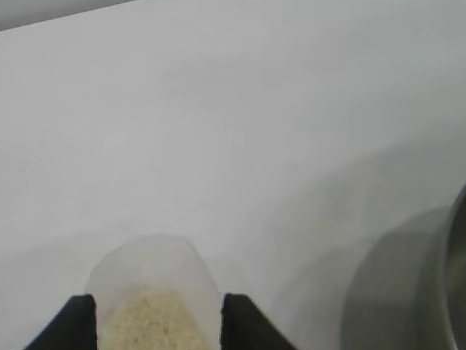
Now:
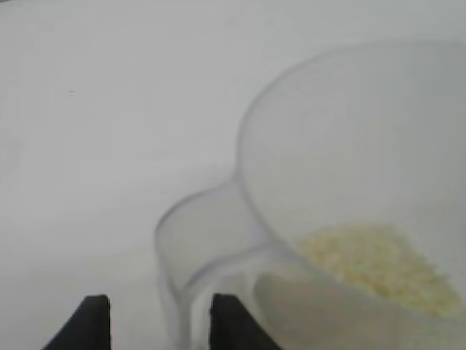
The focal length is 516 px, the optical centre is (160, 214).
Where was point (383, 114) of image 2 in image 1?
[185, 201]
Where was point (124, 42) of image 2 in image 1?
[3, 117]
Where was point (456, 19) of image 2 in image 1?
[242, 119]
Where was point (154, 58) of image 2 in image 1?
[28, 137]
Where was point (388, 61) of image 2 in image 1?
[193, 155]
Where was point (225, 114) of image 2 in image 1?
[81, 197]
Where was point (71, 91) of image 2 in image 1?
out of view
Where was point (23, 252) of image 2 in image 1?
out of view
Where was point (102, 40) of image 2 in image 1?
out of view
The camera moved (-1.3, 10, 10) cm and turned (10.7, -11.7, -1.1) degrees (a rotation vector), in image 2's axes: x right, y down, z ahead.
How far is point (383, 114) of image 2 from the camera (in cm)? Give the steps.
Match in image 1: (185, 201)
Lens distortion: small
Corrected for the turn = (185, 201) rotated by (-10.7, 11.7, 1.1) degrees = (294, 301)
Shift in y = 301 − 114 = 187 px
Pixels from centre = 301 − 214 = 87 px
Depth = (focal length × move down − pixels from centre × move ahead) / shift = (516 × 10 − 87 × 10) / 187 = (5160 − 870) / 187 = 4290 / 187 = 22.9 cm
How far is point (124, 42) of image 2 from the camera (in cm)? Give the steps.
Match in image 1: (3, 117)
Lens distortion: small
Corrected for the turn = (3, 117) rotated by (-10.7, 11.7, 1.1) degrees = (116, 215)
Shift in y = 215 − 42 = 173 px
Pixels from centre = 215 − 214 = 1 px
Depth = (focal length × move down − pixels from centre × move ahead) / shift = (516 × 10 − 1 × 10) / 173 = (5160 − 10) / 173 = 5150 / 173 = 29.8 cm
